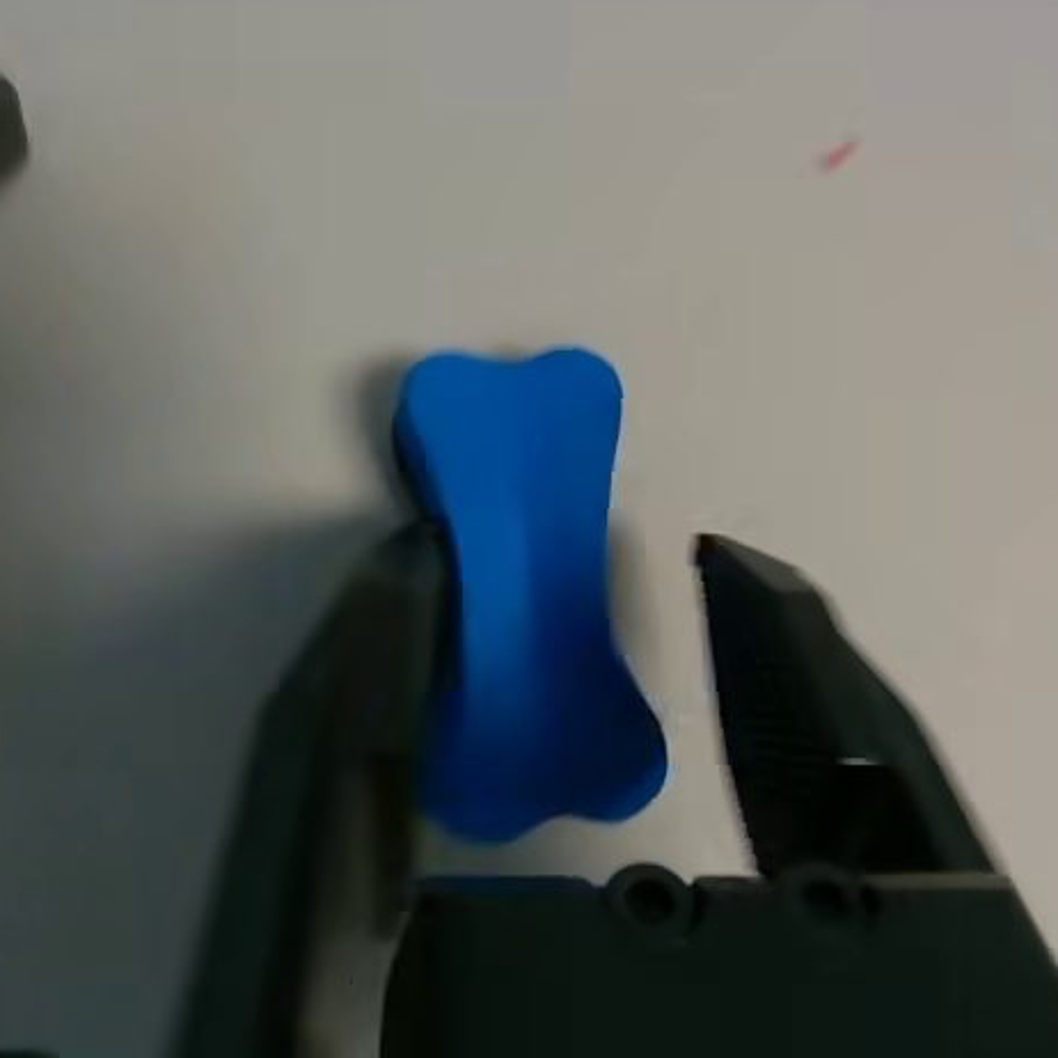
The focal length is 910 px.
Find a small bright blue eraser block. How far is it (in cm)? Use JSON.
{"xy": [543, 727], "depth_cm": 11.2}
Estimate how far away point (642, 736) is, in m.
0.12
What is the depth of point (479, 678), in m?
0.11
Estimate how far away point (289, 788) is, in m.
0.07
